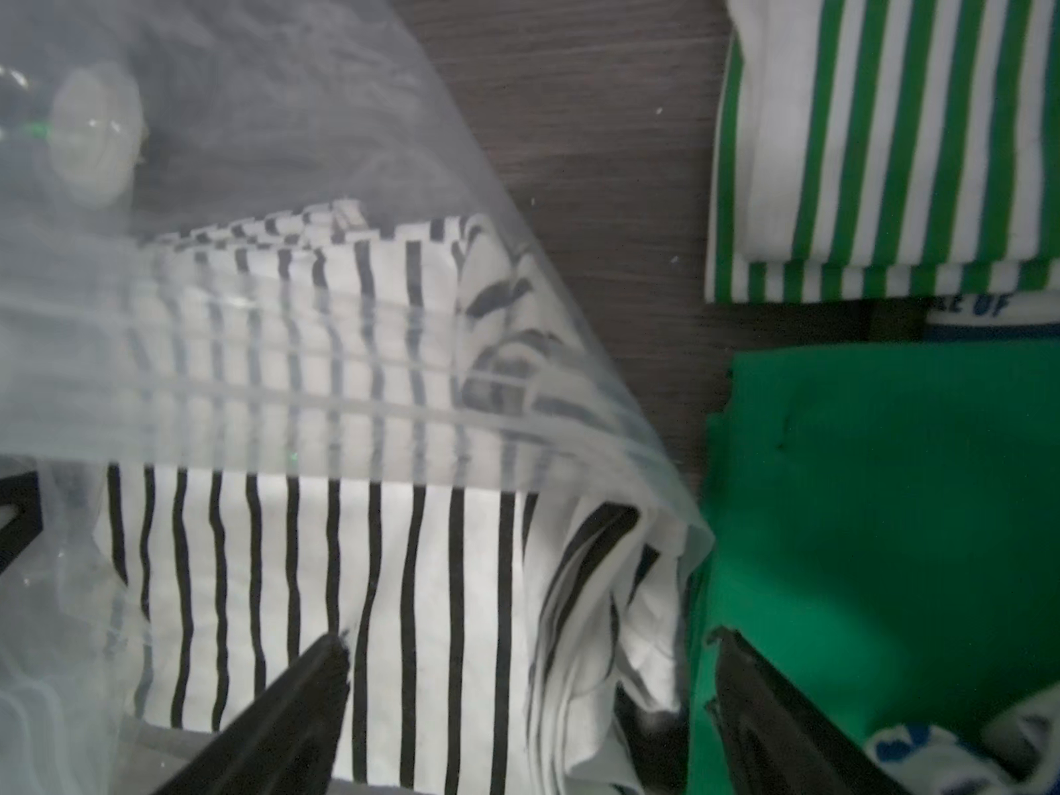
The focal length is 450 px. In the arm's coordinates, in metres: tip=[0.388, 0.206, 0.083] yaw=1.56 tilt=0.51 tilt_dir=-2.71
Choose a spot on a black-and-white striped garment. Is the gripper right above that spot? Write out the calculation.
Black-and-white striped garment: at (503, 600)
Where the gripper would land: (594, 551)
Gap right in the picture ≈ -0.033 m
Gap up in the picture ≈ -0.019 m
Picture right, in the arm's axes = (cos(yaw), sin(yaw)) = (cos(1.56), sin(1.56)) = (0.011, 1.000)
Picture up, in the arm's axes = (-sin(yaw), cos(yaw)) = (-1.000, 0.011)
Move = gap right × picture right + gap up × picture up = -0.033 × (0.011, 1.000) + (-0.019) × (-1.000, 0.011) = (0.019, -0.033) m
New position = tip + move = (0.388, 0.206) + (0.019, -0.033) = (0.407, 0.173) m
Distance to move = √(0.019² + (-0.033)²) = 0.038 m
Lined up (within 0.02 m)? 0.038 ≥ 0.02, so no
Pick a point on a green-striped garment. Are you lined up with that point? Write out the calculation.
Green-striped garment: at (953, 147)
Where the gripper would land: (594, 551)
Gap right in the picture ≈ 0.088 m
Gap up in the picture ≈ 0.106 m
Picture right, in the arm's axes = (cos(yaw), sin(yaw)) = (cos(1.56), sin(1.56)) = (0.011, 1.000)
Picture up, in the arm's axes = (-sin(yaw), cos(yaw)) = (-1.000, 0.011)
Move = gap right × picture right + gap up × picture up = 0.088 × (0.011, 1.000) + 0.106 × (-1.000, 0.011) = (-0.105, 0.089) m
New position = tip + move = (0.388, 0.206) + (-0.105, 0.089) = (0.283, 0.295) m
Distance to move = √((-0.105)² + 0.089²) = 0.138 m
Lined up (within 0.02 m)? 0.138 ≥ 0.02, so no
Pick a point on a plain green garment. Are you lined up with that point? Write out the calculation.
Plain green garment: at (953, 498)
Where the gripper would land: (594, 551)
Gap right in the picture ≈ 0.091 m
Gap up in the picture ≈ 0.029 m
Picture right, in the arm's axes = (cos(yaw), sin(yaw)) = (cos(1.56), sin(1.56)) = (0.011, 1.000)
Picture up, in the arm's axes = (-sin(yaw), cos(yaw)) = (-1.000, 0.011)
Move = gap right × picture right + gap up × picture up = 0.091 × (0.011, 1.000) + 0.029 × (-1.000, 0.011) = (-0.028, 0.091) m
New position = tip + move = (0.388, 0.206) + (-0.028, 0.091) = (0.360, 0.297) m
Distance to move = √((-0.028)² + 0.091²) = 0.095 m
Lined up (within 0.02 m)? 0.095 ≥ 0.02, so no
